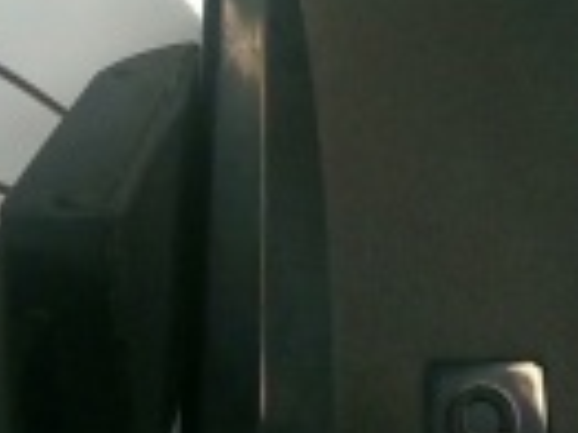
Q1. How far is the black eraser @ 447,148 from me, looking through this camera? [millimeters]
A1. About 86 millimeters.

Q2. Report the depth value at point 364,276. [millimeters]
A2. About 83 millimeters.

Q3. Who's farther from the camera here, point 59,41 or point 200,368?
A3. Point 59,41.

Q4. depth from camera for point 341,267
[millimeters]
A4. About 83 millimeters.

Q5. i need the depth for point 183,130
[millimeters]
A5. About 90 millimeters.

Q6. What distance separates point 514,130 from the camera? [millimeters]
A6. About 86 millimeters.

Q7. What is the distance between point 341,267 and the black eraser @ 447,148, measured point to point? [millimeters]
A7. About 15 millimeters.

